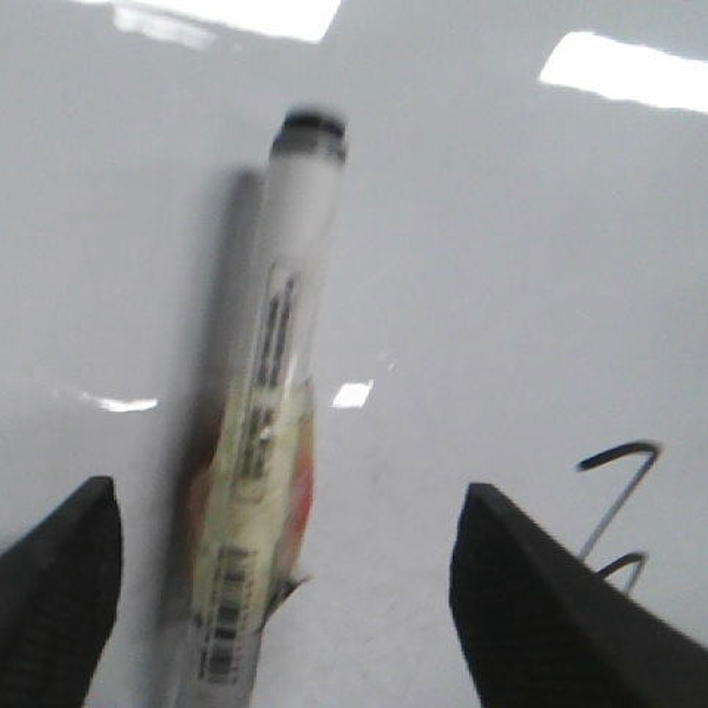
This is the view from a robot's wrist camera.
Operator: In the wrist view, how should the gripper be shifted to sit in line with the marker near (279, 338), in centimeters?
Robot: left by 0.2 and up by 2.2
